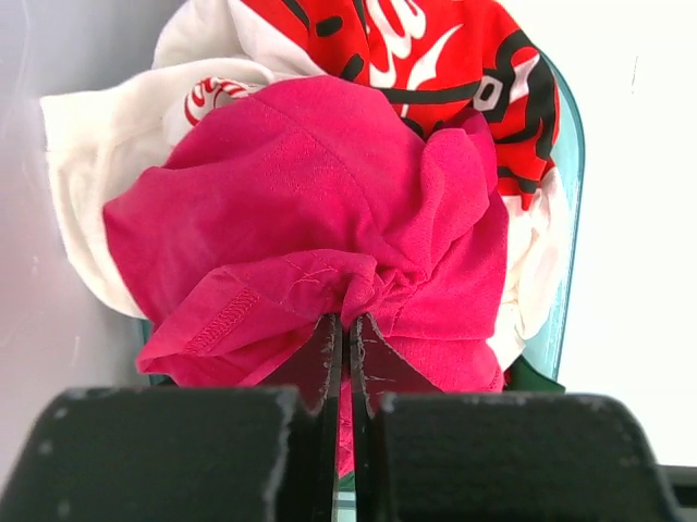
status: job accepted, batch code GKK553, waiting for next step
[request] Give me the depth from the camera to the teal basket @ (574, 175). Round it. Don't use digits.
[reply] Twenty-three centimetres
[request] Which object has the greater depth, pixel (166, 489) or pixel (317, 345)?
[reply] Pixel (317, 345)
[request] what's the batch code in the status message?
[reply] the batch code is GKK553.
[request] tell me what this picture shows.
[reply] a dark two-jawed gripper is over a pile of crumpled clothes, with pinkish-red fabric on top of white fabric and a red, black and white patterned piece, in a teal container.
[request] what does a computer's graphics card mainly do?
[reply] it mainly renders images and video so they can be shown on a screen.
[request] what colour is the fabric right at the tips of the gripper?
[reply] it's a bright pinkish red.
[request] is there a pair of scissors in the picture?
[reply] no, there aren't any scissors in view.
